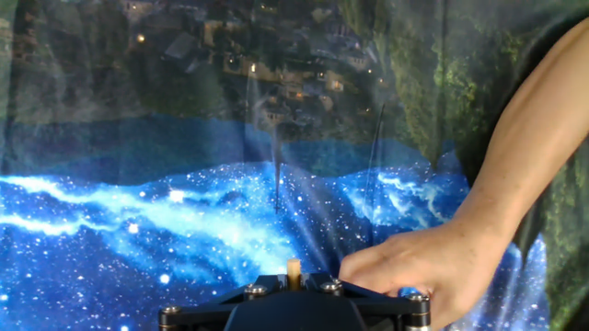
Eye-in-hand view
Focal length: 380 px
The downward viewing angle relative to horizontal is 79°.
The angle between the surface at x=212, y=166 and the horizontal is 0°.
